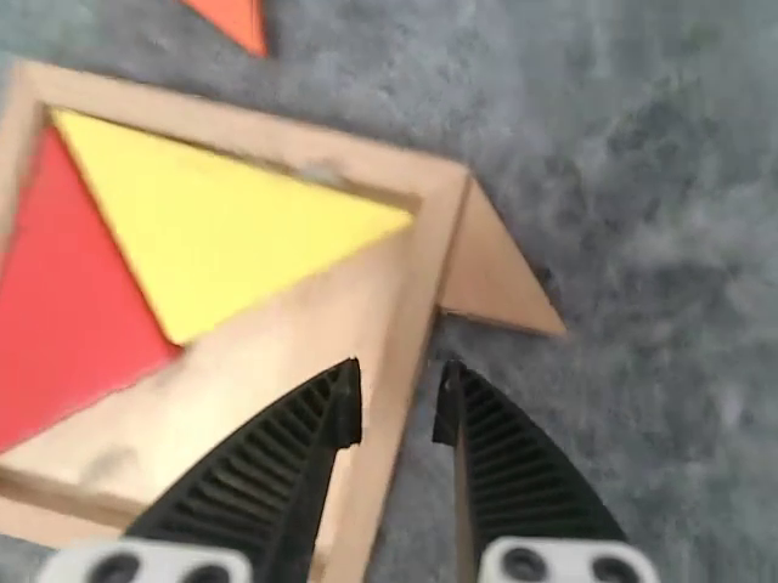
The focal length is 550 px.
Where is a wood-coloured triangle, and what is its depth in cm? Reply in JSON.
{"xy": [492, 279], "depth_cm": 14.3}
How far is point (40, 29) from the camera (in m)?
0.147
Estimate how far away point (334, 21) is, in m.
0.144
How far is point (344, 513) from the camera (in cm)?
14.2
